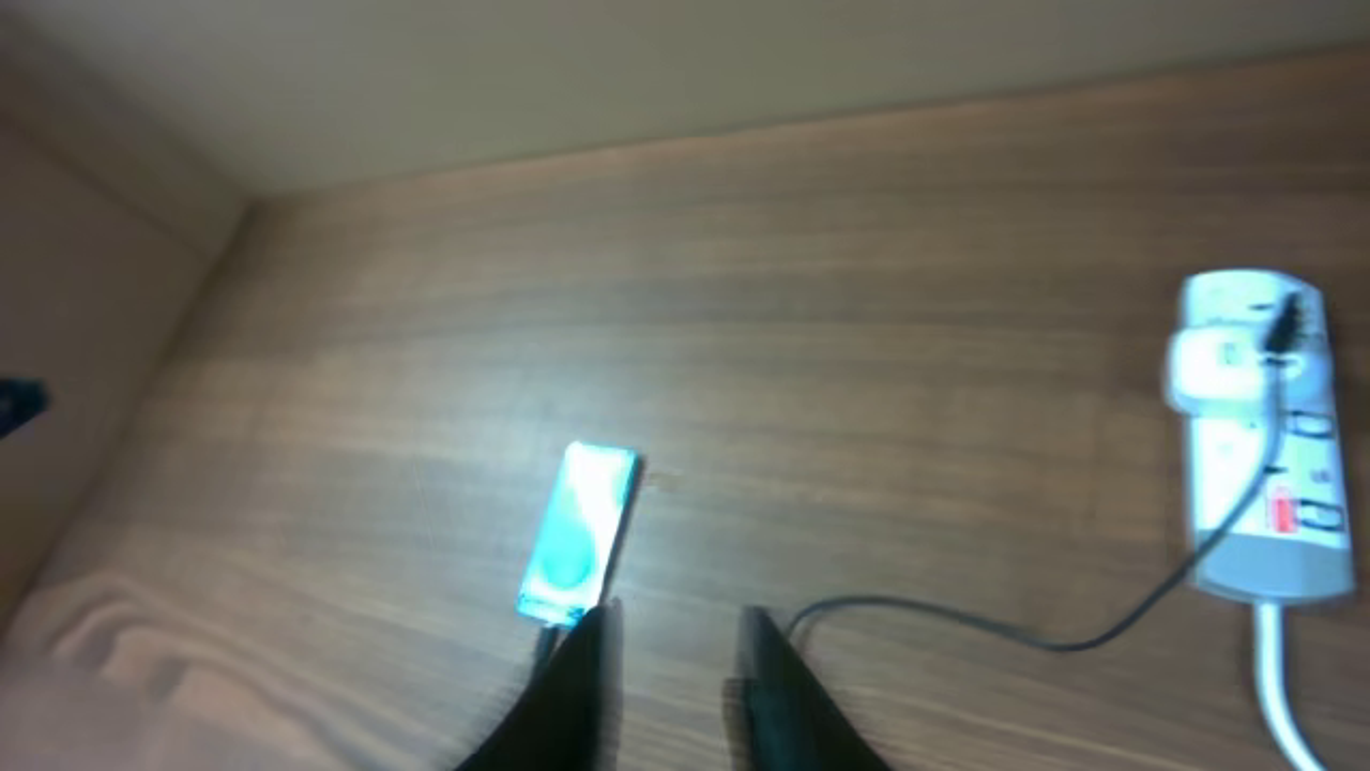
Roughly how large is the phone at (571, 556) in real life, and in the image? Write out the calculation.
Physical size ≈ 14.8 cm
Edge pixels: (552, 625), (604, 446)
Size in the image = √((604 − 552)² + (625 − 446)²) = 186 px
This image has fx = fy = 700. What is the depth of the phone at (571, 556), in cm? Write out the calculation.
Depth = focal length × physical size / size in the image = 700 × 14.8 / 186 = 55.7 cm
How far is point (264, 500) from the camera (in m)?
0.731
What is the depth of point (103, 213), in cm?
87.8
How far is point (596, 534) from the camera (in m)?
0.556
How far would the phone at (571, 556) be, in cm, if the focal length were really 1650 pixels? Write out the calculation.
Depth = focal length × physical size / size in the image = 1650 × 14.8 / 186 = 131.3 cm
